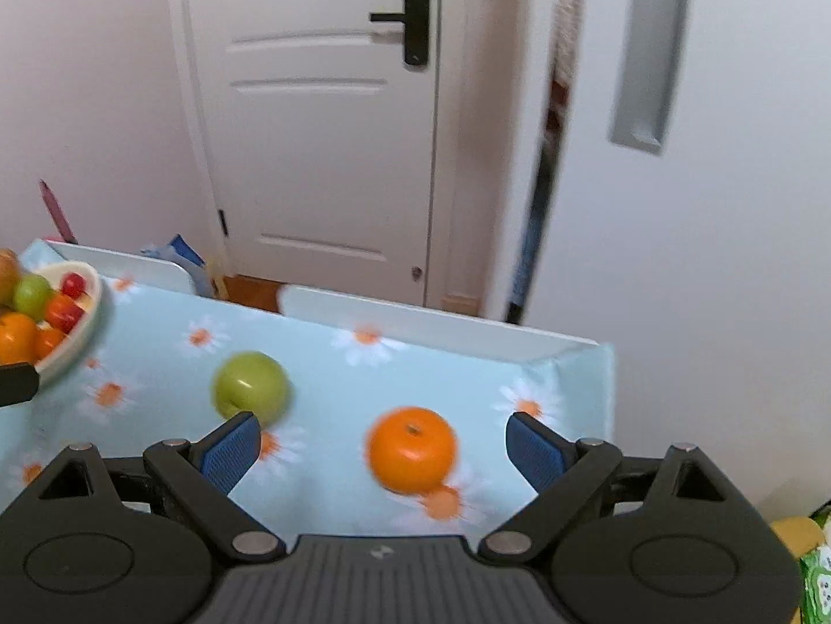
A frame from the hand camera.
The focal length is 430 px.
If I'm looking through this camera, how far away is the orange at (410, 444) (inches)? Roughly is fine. 10 in.
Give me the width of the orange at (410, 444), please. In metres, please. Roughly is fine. Looks like 0.06 m.
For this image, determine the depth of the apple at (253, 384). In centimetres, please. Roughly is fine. The camera is 28 cm from the apple at (253, 384).
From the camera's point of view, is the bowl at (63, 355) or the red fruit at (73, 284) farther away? The red fruit, by depth.
